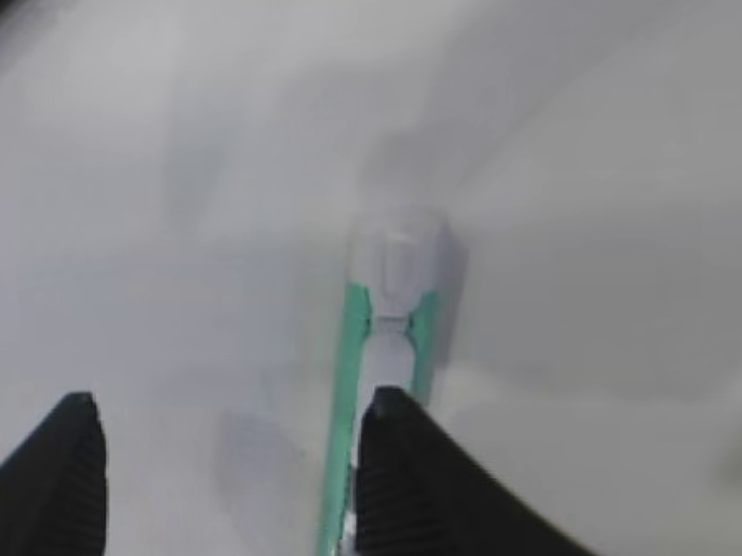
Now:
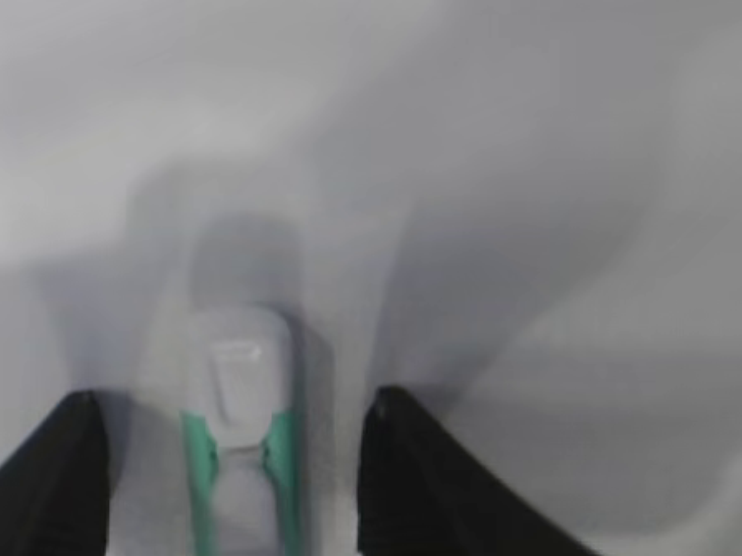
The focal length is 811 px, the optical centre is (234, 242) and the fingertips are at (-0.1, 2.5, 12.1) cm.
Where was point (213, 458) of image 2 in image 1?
[368, 323]
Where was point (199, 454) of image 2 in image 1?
[358, 318]
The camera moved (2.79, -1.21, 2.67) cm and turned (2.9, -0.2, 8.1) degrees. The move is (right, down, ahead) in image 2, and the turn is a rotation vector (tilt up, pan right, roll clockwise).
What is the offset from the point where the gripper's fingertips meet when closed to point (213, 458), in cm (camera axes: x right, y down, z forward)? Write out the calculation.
Same point in image 1: (368, 323)
Lens distortion: small
Corrected for the turn = (368, 323) rotated by (-2.9, 0.2, -8.1) degrees = (385, 345)
Shift in x = 385 - 213 = 172 px
Pixels from centre = 385 - 234 = 151 px
Depth = (focal length * move right - pixels from centre * move ahead) / shift = (811 * 2.79 - 151 * 2.67) / 172 = (2262.69 - 403.17) / 172 = 1859.52 / 172 = 10.8 cm
Right of the camera = (x - centre x) * depth / focal length = (213 - 234) * 10.8 / 811 = -0.3 cm
Down from the camera = (y - centre y) * depth / focal length = (458 - 242) * 10.8 / 811 = 2.9 cm
From the fingertips = (right, down, depth) - fingertips = (-0.3, 2.9, 10.8) - (-0.1, 2.5, 12.1) = (-0.2, 0.4, -1.3) cm
Is that point where the fingertips would close? yes
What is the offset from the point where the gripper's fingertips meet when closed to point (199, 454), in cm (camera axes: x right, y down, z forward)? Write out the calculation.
Same point in image 1: (358, 318)
Lens distortion: small
Corrected for the turn = (358, 318) rotated by (-2.9, 0.2, -8.1) degrees = (374, 341)
Shift in x = 374 - 199 = 175 px
Pixels from centre = 374 - 234 = 140 px
Depth = (focal length * move right - pixels from centre * move ahead) / shift = (811 * 2.79 - 140 * 2.67) / 175 = (2262.69 - 373.8) / 175 = 1888.89 / 175 = 10.8 cm
Right of the camera = (x - centre x) * depth / focal length = (199 - 234) * 10.8 / 811 = -0.5 cm
Down from the camera = (y - centre y) * depth / focal length = (454 - 242) * 10.8 / 811 = 2.8 cm
From the fingertips = (right, down, depth) - fingertips = (-0.5, 2.8, 10.8) - (-0.1, 2.5, 12.1) = (-0.4, 0.3, -1.3) cm
Is that point where the fingertips would close? yes
